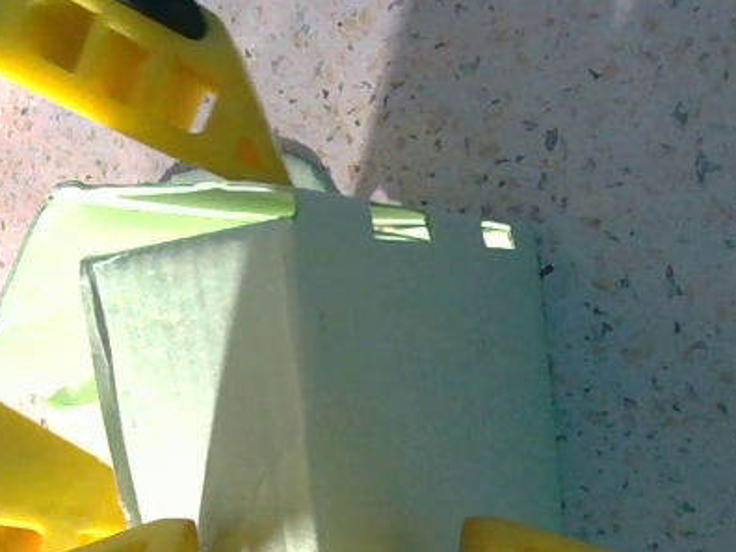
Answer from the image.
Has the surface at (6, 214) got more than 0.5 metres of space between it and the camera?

no

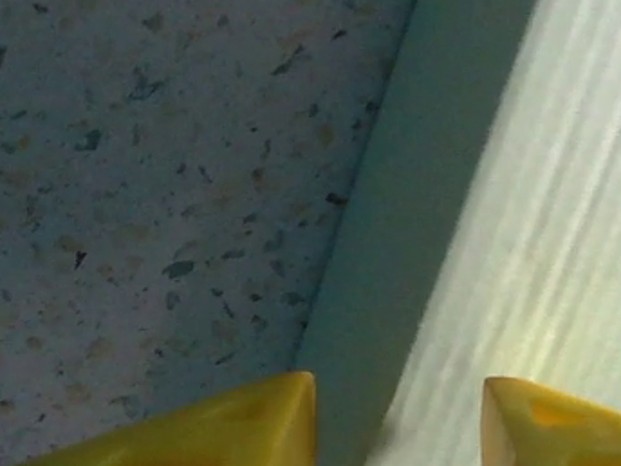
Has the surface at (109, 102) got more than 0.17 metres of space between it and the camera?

no

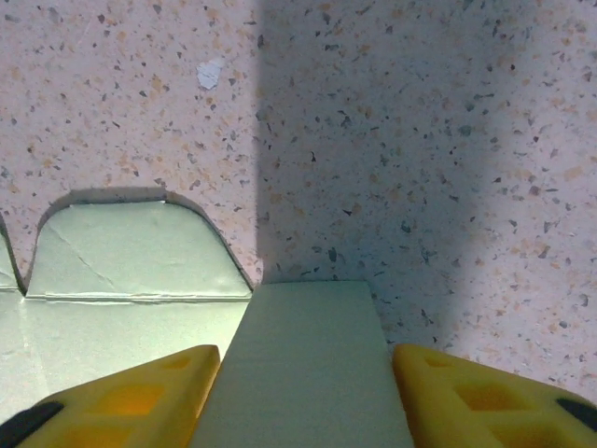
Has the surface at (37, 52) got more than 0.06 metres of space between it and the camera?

yes

